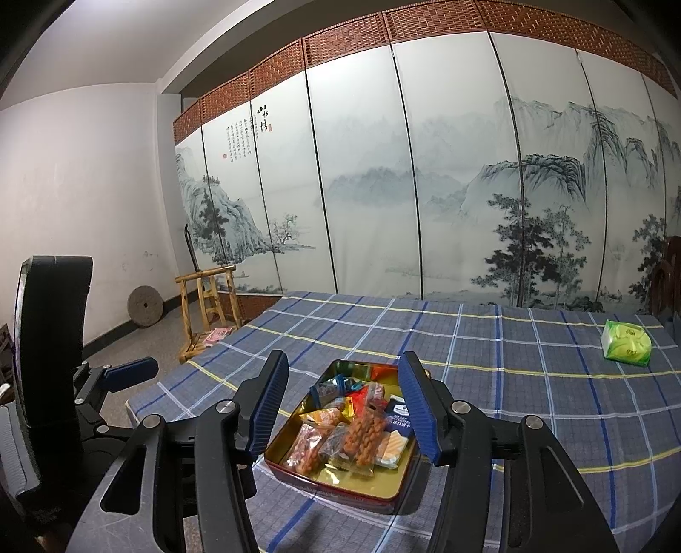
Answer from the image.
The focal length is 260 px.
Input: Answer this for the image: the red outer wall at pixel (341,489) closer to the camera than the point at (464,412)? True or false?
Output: False
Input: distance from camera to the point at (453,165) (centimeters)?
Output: Its depth is about 100.0 cm.
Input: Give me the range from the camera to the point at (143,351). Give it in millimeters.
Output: It's 1996 mm away.
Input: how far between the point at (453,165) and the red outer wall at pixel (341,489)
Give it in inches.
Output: Roughly 47.1 in.
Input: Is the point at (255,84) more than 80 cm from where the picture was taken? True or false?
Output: True
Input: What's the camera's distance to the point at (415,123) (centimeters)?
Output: I'd estimate 100.0 cm.
